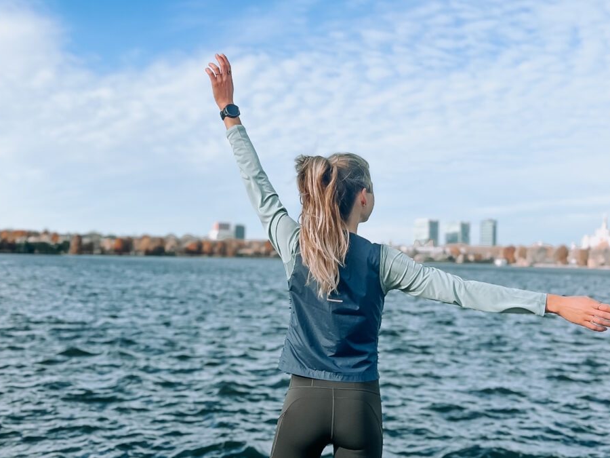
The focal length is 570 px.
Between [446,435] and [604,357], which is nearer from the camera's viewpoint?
[446,435]

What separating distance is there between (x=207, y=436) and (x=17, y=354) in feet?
41.8

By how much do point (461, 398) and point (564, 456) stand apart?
455 centimetres

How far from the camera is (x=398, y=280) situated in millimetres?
3214

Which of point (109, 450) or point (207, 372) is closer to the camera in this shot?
point (109, 450)

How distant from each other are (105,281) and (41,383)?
210 ft

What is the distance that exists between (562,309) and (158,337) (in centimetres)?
2531

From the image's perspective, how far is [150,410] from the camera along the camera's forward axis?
13521mm

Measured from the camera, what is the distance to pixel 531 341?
28903 millimetres

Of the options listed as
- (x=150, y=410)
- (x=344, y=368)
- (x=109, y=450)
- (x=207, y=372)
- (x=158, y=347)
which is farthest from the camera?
(x=158, y=347)

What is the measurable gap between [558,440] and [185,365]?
1219 centimetres

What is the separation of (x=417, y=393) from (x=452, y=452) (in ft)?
15.7

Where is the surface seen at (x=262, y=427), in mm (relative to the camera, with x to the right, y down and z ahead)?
(-924, 4336, 12452)

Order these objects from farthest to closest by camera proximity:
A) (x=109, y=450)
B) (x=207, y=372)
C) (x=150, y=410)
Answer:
(x=207, y=372), (x=150, y=410), (x=109, y=450)

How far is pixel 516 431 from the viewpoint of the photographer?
12426 mm

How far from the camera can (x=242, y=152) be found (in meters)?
3.59

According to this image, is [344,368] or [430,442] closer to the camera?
[344,368]

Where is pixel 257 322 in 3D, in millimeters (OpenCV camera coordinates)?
(-2739, 5463, 33205)

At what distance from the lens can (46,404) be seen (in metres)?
13.9

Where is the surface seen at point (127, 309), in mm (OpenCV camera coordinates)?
(-12383, 5623, 39941)

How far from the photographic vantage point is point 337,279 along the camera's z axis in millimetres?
3127

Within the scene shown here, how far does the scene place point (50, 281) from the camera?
245ft

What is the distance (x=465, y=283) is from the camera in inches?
123
